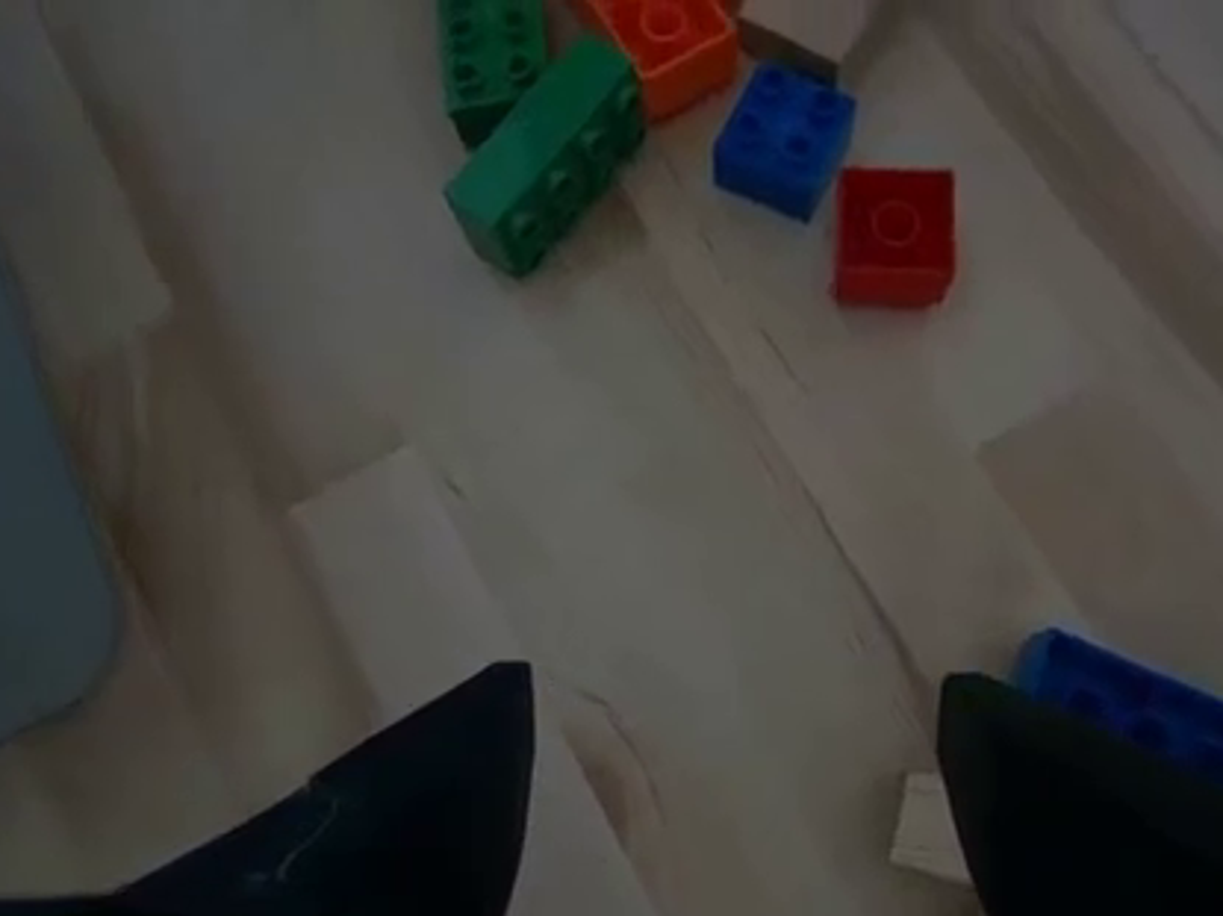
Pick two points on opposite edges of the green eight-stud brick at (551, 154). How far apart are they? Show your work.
True span ≈ 3.5 cm
Endpoints: (507, 116), (598, 195)
Apparent span = √((598 − 507)² + (195 − 116)²) = 121 px
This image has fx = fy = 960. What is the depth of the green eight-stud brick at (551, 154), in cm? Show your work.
Depth = focal length × true span / apparent span = 960 × 3.5 / 121 = 27.8 cm
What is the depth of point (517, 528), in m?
0.275
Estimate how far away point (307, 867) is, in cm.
6.1
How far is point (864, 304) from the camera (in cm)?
28.2
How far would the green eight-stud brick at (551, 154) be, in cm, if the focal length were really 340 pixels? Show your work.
Depth = focal length × true span / apparent span = 340 × 3.5 / 121 = 9.8 cm
